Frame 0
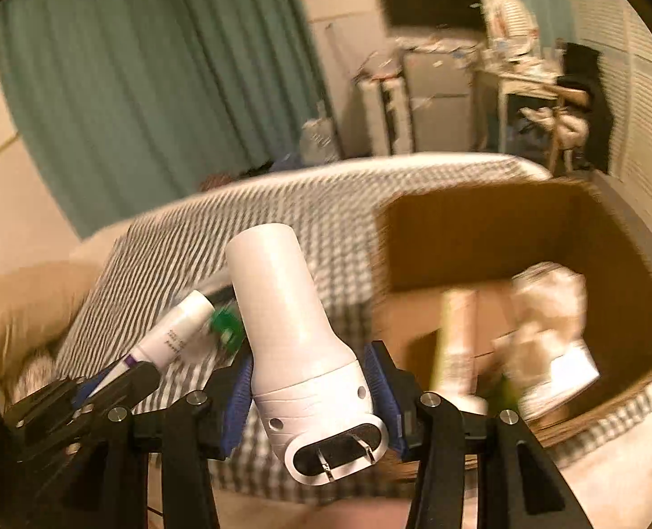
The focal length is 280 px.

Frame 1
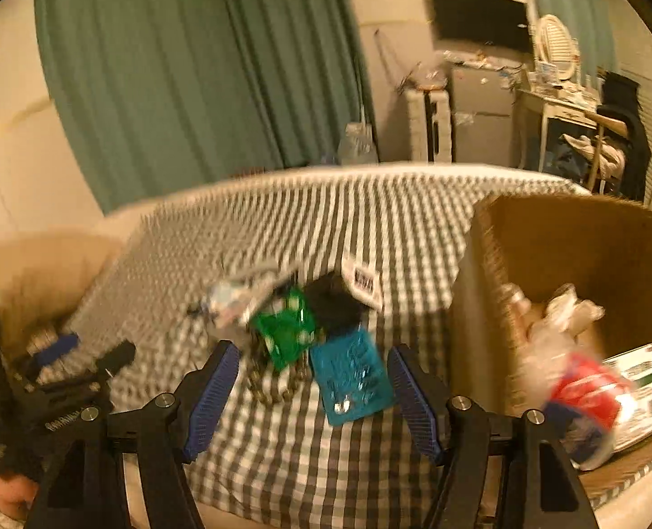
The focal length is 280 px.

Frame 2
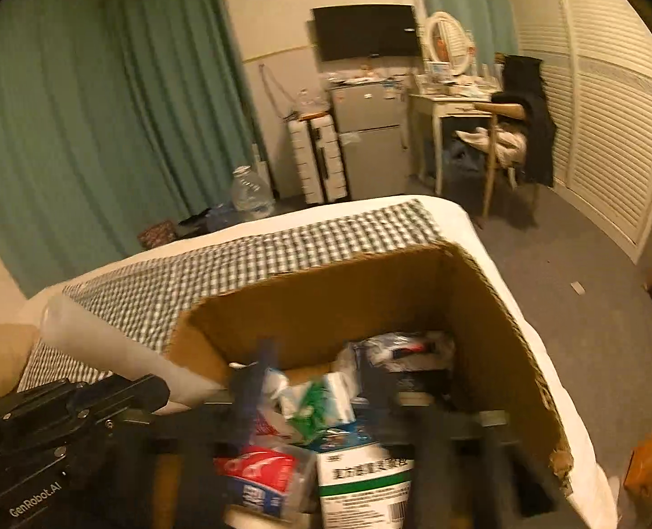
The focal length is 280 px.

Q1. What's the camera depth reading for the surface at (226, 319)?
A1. Approximately 24.2 cm.

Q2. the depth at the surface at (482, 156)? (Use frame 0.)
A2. Approximately 51.5 cm.

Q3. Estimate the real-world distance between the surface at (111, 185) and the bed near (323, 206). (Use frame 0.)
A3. Approximately 112.4 cm.

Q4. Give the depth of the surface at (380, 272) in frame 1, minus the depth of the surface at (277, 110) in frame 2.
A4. -139.0 cm.

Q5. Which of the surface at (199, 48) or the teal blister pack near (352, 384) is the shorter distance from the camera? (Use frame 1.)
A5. The teal blister pack near (352, 384).

